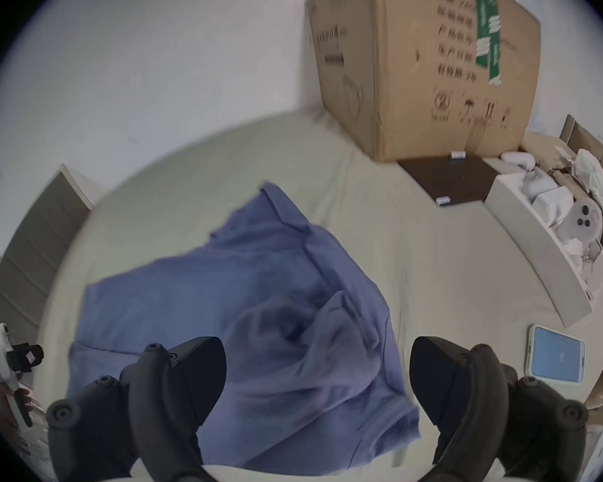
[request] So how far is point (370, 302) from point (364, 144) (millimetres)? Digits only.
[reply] 390
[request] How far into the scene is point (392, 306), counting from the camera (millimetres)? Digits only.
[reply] 211
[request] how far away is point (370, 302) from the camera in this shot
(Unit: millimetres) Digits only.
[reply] 191
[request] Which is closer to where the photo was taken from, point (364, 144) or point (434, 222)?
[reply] point (434, 222)
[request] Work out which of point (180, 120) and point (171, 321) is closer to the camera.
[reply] point (171, 321)
